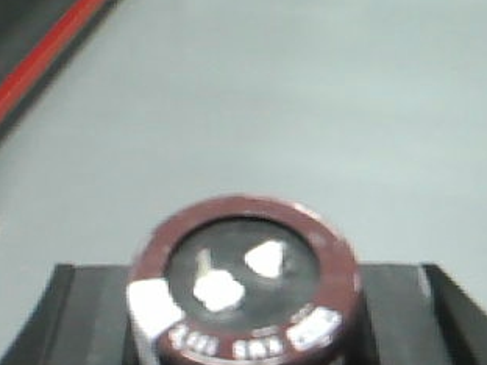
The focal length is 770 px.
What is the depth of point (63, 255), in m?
1.569
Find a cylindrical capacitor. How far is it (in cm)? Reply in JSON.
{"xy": [242, 290], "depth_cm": 10.1}
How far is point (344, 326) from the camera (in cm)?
9.9
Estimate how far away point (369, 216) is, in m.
1.676
